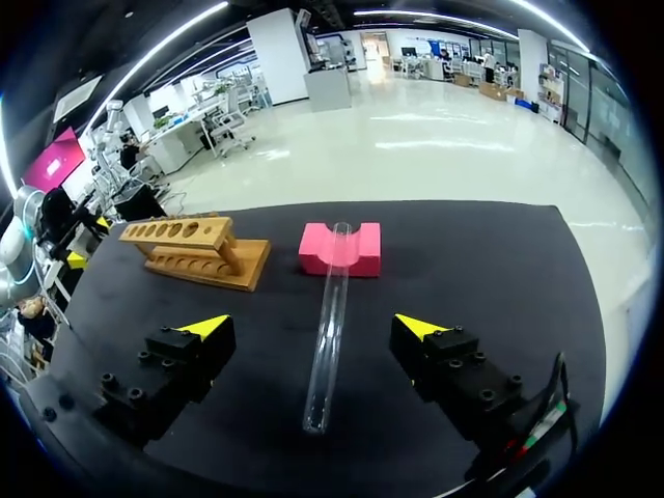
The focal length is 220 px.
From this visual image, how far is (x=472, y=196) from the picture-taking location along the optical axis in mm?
1375

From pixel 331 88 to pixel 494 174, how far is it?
2.771 meters

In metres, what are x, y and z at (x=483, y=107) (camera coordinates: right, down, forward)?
(3.194, -2.590, 2.702)

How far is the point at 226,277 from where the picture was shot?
245mm

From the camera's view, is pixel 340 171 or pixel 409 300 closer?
pixel 409 300

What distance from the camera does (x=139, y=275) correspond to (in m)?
0.300

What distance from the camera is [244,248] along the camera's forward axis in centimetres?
26.9

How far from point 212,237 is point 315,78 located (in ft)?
12.240

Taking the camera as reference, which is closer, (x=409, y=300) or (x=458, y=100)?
(x=409, y=300)

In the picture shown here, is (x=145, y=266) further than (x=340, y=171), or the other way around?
(x=340, y=171)

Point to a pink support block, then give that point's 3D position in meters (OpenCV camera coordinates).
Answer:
(366, 252), at (0.045, 0.010, 0.199)

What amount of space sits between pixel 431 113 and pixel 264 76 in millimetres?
3593

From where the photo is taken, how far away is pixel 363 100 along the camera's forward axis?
3384mm

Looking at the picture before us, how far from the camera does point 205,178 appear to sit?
95.65 inches

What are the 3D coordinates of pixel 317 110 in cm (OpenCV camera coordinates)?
(-0.6, -223.1, 326.2)

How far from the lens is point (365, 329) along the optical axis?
0.186 metres

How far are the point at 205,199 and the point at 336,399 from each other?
7.595 ft

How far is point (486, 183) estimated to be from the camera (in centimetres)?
144.1
